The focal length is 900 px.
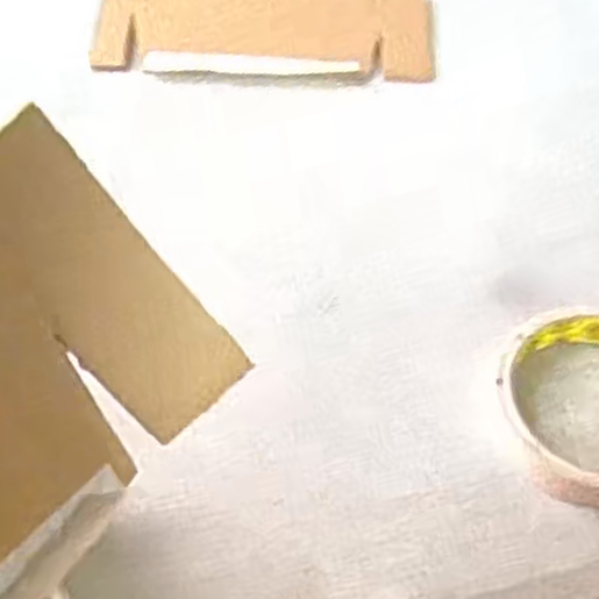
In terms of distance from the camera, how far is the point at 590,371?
411 mm

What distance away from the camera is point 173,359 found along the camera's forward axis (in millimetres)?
191

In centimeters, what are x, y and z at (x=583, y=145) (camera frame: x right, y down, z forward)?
(15.2, -8.2, 50.4)

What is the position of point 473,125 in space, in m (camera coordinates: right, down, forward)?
(0.095, -0.095, 0.508)

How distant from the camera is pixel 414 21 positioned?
551 millimetres

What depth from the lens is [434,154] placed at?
1.617 ft

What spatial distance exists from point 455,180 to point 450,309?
86 mm

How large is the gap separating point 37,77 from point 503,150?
0.26 metres

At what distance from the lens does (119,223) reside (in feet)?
0.59

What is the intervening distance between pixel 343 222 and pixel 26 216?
301 mm

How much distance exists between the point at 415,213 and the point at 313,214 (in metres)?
0.05

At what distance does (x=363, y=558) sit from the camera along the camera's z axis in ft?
1.16

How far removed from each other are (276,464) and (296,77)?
0.25m

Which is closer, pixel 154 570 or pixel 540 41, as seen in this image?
pixel 154 570

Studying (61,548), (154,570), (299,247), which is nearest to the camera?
(61,548)

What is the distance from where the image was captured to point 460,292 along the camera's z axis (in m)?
0.44

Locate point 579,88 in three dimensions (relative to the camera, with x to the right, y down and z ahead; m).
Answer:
(0.158, -0.118, 0.532)

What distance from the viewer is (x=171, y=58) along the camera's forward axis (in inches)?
20.81

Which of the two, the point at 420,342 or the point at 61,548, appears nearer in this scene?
the point at 61,548

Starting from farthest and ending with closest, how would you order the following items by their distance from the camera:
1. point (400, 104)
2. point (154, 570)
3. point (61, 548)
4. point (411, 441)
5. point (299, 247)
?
point (400, 104) > point (299, 247) > point (411, 441) > point (154, 570) > point (61, 548)

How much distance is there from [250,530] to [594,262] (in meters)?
0.22

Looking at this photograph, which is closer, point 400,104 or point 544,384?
point 544,384

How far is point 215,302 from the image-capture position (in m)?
0.42
